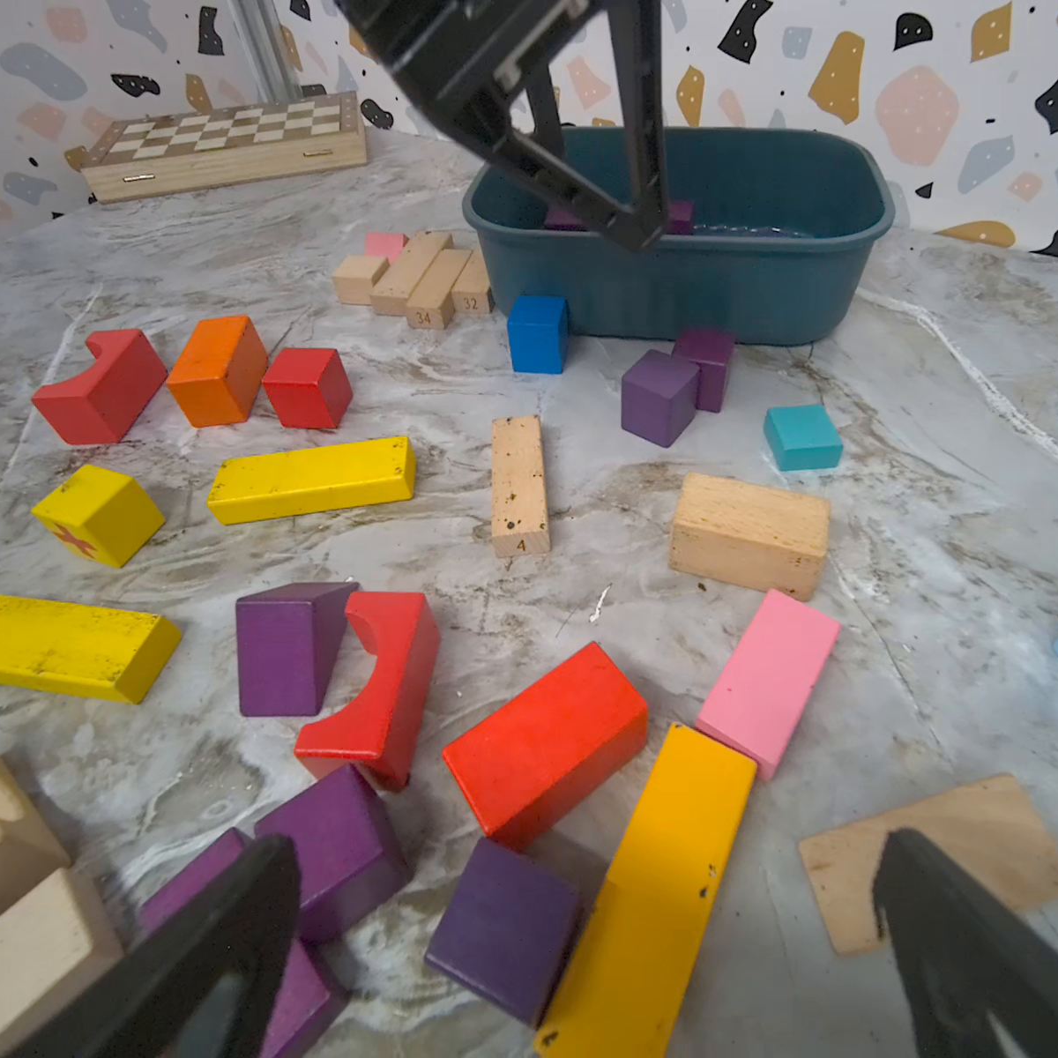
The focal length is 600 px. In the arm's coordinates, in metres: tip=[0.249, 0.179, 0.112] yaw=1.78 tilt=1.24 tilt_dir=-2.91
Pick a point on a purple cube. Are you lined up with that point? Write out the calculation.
Purple cube: at (501, 942)
Where the gripper would land, going straight down: (611, 973)
Error right in the picture ≈ -0.027 m
Error up in the picture ≈ 0.004 m
Picture right, in the arm's axes = (cos(yaw), sin(yaw)) = (cos(1.78), sin(1.78)) = (-0.208, 0.978)
Picture up, in the arm's axes = (-sin(yaw), cos(yaw)) = (-0.978, -0.208)
Move = error right × picture right + error up × picture up = -0.027 × (-0.208, 0.978) + 0.004 × (-0.978, -0.208) = (0.002, -0.027) m
New position = tip + move = (0.249, 0.179) + (0.002, -0.027) = (0.251, 0.152) m
Distance to move = √(0.002² + (-0.027)²) = 0.027 m
Lined up (within 0.02 m)? 0.027 ≥ 0.02, so no
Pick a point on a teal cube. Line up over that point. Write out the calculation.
Teal cube: at (800, 431)
Where the gripper would land, going straight down: (611, 973)
Error right in the picture ≈ 0.094 m
Error up in the picture ≈ 0.202 m
Picture right, in the arm's axes = (cos(yaw), sin(yaw)) = (cos(1.78), sin(1.78)) = (-0.208, 0.978)
Picture up, in the arm's axes = (-sin(yaw), cos(yaw)) = (-0.978, -0.208)
Move = error right × picture right + error up × picture up = 0.094 × (-0.208, 0.978) + 0.202 × (-0.978, -0.208) = (-0.217, 0.050) m
New position = tip + move = (0.249, 0.179) + (-0.217, 0.050) = (0.032, 0.229) m
Distance to move = √((-0.217)² + 0.050²) = 0.223 m
Lined up already (within 0.02 m)? 0.223 ≥ 0.02, so no
